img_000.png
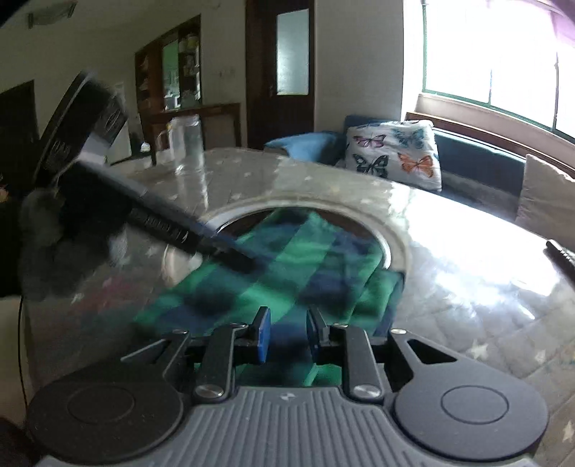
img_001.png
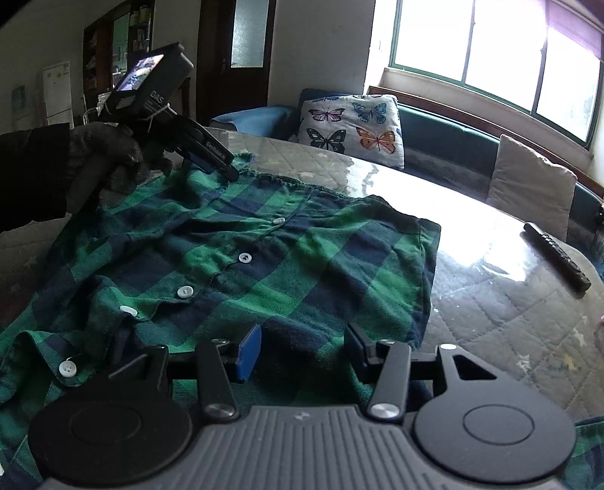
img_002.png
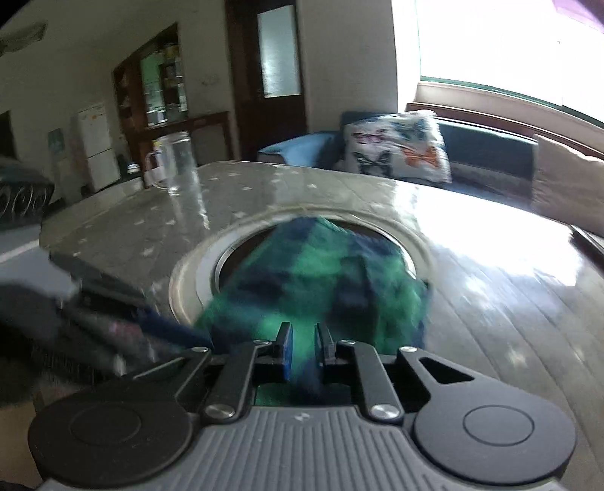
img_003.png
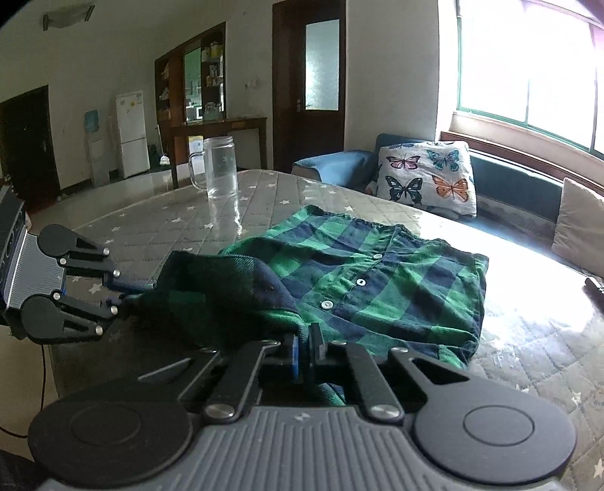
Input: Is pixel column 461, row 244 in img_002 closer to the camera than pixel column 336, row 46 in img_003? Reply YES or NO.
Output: YES
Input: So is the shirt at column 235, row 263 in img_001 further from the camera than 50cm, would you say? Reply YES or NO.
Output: NO
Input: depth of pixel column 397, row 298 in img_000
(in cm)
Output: Approximately 22cm
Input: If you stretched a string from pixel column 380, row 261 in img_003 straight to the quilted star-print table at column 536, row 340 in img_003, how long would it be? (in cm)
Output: Approximately 26cm
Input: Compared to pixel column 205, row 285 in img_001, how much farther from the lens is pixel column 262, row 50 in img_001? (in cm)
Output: Approximately 189cm
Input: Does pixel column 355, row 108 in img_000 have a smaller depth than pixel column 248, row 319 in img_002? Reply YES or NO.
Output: NO
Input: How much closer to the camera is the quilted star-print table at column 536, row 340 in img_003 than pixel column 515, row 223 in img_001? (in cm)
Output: 16cm
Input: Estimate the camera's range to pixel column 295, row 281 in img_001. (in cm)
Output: Approximately 24cm
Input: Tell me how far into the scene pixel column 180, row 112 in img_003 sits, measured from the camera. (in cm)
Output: Approximately 425cm
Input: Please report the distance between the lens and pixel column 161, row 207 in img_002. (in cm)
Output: Approximately 52cm
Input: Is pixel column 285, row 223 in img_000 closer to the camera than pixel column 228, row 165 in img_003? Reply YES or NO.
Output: YES
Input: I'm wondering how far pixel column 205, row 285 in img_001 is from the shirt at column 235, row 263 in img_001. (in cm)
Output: Approximately 4cm
